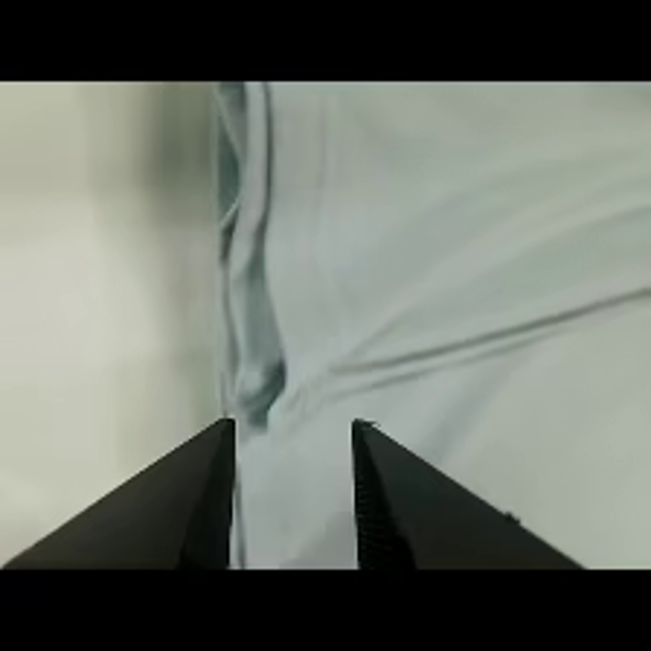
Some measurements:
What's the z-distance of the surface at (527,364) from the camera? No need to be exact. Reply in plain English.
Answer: I'd say 29 centimetres.
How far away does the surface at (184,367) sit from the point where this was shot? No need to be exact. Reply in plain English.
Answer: Approximately 22 centimetres.
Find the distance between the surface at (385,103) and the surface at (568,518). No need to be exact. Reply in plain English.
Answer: I'd say 22 centimetres.
